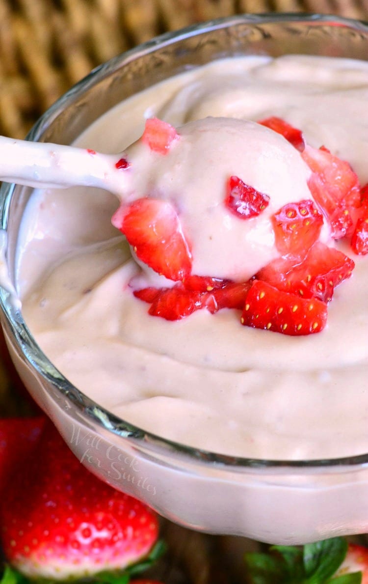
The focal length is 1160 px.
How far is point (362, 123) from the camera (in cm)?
28.9
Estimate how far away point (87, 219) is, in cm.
28.3
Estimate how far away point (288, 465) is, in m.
0.222
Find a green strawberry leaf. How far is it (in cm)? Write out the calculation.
Location: (148, 559)
Opposite edges: (129, 575), (165, 543)
Apparent span = √((165 - 129)² + (575 - 543)²) = 48 px
True span ≈ 1.3 cm
Distance from the camera = focal length × true span / apparent span = 1160 × 1.3 / 48 = 31.4 cm
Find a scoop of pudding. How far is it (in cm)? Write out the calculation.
Location: (211, 184)
Opposite edges: (132, 145), (325, 240)
Apparent span = √((325 - 132)² + (240 - 145)²) = 215 px
True span ≈ 4.7 cm
Distance from the camera = focal length × true span / apparent span = 1160 × 4.7 / 215 = 25.4 cm
